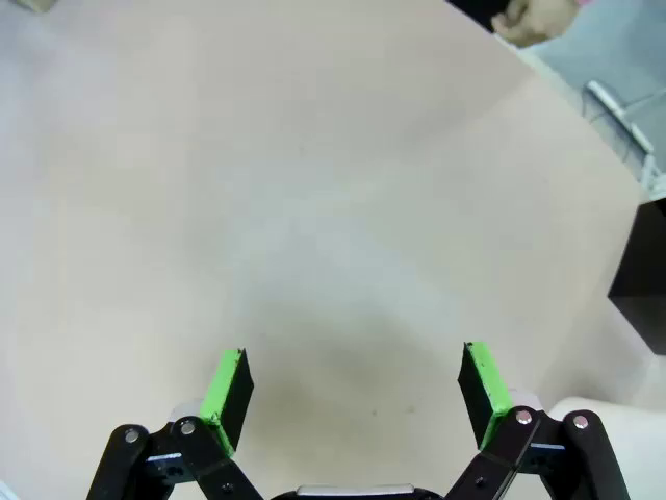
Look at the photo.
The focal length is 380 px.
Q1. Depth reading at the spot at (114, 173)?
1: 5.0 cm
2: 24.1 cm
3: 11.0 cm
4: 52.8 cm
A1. 2: 24.1 cm

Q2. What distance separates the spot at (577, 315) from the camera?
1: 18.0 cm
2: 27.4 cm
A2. 2: 27.4 cm

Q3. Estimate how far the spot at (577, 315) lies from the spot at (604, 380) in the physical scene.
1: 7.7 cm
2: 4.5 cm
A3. 1: 7.7 cm

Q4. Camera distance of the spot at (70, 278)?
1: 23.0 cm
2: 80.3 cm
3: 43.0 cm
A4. 1: 23.0 cm

